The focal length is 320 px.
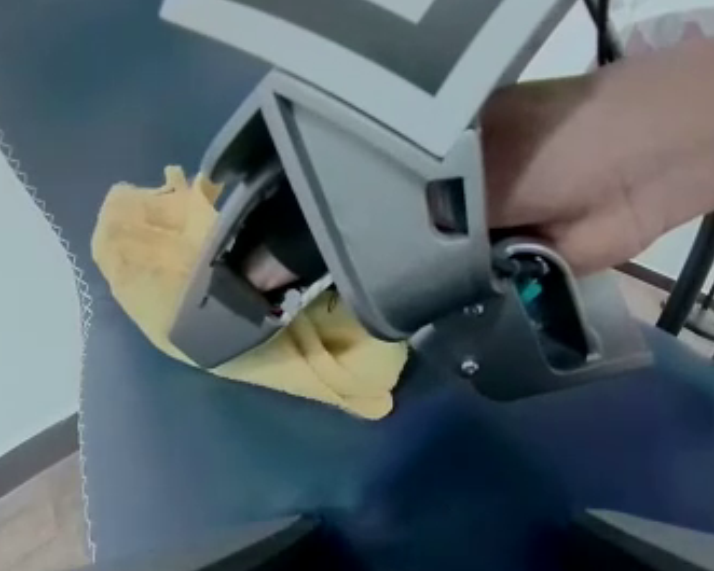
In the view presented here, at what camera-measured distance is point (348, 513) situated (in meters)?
0.098

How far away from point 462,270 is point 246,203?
62 mm

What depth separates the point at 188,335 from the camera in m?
0.139

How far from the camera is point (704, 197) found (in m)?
0.078

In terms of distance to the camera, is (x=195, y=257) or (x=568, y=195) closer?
(x=568, y=195)

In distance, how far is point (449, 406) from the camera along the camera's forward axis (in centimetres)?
13.7

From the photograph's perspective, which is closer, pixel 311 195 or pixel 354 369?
pixel 311 195

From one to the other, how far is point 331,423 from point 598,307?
12.3cm

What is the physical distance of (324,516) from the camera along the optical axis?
9.8 cm

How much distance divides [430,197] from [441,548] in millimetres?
106

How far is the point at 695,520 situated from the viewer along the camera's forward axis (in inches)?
2.46

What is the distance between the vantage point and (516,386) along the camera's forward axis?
0.336 ft

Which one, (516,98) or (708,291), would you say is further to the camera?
(708,291)

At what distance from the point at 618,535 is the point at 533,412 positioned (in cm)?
11.1

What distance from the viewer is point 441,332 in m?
0.106

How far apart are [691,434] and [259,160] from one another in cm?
22.4

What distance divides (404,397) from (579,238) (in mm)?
101

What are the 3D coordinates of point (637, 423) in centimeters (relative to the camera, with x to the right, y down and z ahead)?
(13.9, 6.5, 11.3)

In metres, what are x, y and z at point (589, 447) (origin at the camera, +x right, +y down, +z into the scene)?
(0.102, 0.070, 0.107)

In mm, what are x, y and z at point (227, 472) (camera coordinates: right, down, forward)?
(-55, 70, 117)

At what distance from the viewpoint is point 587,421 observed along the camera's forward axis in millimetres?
120
